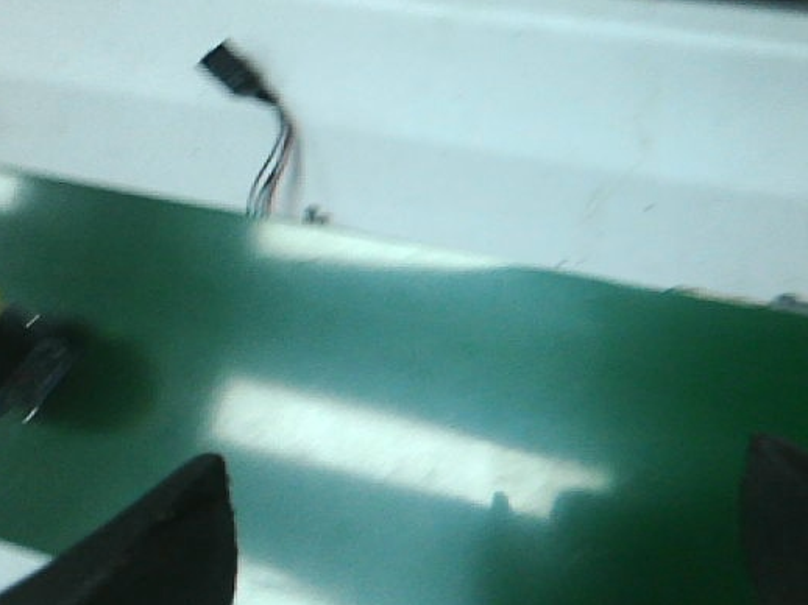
Would the gripper have to move left or right to meet the small black connector at [222, 61]?

left

Guess how far the small black connector at [222, 61] is from the lens. Answer in centimeters. No need to be exact.

38

